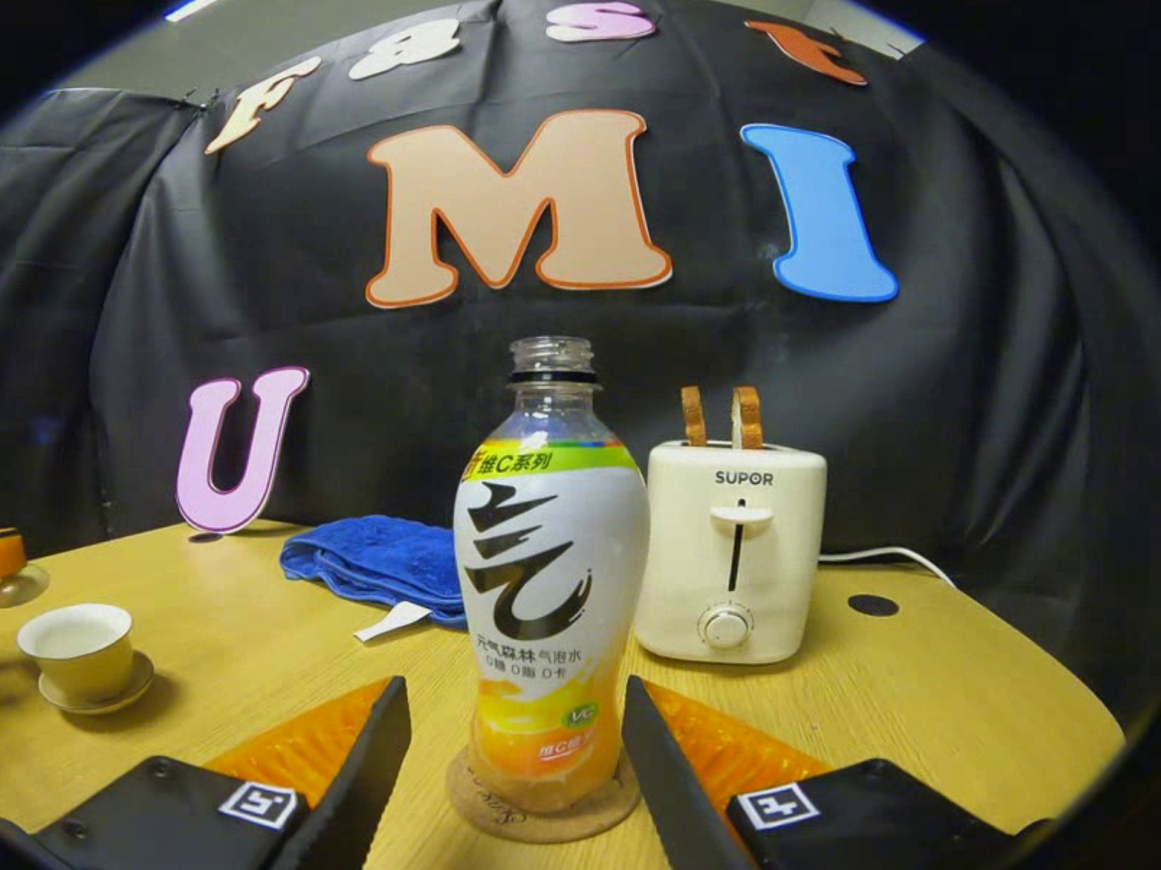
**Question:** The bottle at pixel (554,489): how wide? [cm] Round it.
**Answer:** Just about 5 cm.

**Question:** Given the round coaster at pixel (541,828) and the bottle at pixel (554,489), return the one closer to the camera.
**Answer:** The bottle is closest.

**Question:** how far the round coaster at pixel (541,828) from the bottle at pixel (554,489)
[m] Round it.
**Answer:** Roughly 0.17 m.

